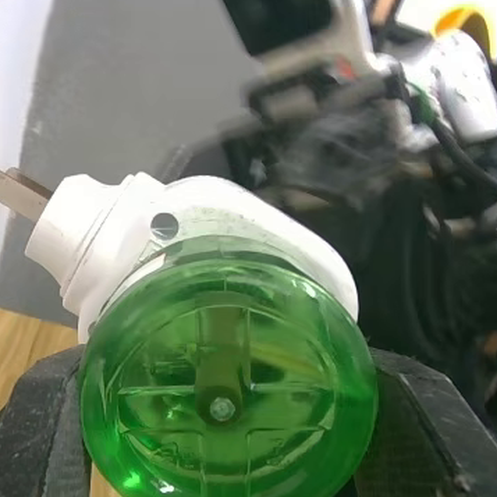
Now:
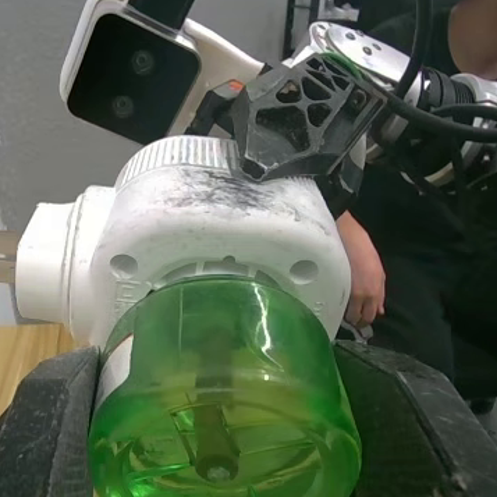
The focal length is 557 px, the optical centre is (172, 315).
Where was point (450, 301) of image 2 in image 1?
hidden
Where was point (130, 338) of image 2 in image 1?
moved
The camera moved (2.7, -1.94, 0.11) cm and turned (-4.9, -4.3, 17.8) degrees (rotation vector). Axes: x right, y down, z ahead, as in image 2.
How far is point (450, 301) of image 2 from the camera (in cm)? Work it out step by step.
In image 1: hidden, so can't triangulate
Depth by eye ≈ 97.5 cm
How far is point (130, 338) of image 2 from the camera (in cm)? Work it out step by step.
In image 1: it moved, so can't triangulate
Depth by eye ≈ 8.9 cm
